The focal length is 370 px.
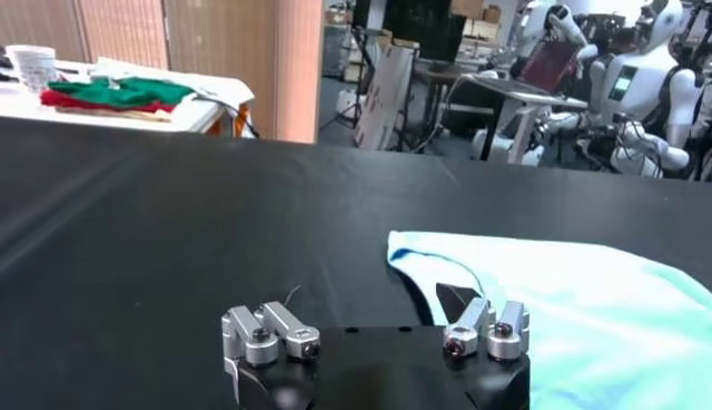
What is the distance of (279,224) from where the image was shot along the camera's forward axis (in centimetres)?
44.9

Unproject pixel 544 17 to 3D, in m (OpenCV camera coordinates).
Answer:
(1.342, -1.346, 2.583)

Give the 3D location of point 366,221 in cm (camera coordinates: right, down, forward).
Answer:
(1.3, 1.9, 48.0)

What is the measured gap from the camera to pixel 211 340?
11.40 inches

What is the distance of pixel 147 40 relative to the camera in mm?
1614

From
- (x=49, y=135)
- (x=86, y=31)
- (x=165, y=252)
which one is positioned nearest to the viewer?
(x=165, y=252)

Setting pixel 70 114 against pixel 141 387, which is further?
pixel 70 114

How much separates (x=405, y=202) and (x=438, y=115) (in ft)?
12.68

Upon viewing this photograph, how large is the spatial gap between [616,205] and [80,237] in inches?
30.79

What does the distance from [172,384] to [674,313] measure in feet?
1.48

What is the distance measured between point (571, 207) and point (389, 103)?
2.18 meters

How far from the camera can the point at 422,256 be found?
1.304 ft

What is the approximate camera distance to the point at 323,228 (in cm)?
45.1

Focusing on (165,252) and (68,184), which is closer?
(165,252)

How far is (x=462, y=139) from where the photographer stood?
12.521 feet

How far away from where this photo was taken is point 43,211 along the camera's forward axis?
0.41m

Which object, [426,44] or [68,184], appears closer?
[68,184]

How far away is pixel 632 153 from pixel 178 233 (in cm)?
223.4

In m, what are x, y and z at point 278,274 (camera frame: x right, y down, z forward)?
(-0.079, 0.068, 0.369)

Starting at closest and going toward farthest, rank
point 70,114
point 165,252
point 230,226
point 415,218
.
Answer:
1. point 165,252
2. point 230,226
3. point 415,218
4. point 70,114

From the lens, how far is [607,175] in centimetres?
76.7

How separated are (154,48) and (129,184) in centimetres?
144.1

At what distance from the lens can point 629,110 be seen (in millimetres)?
1780
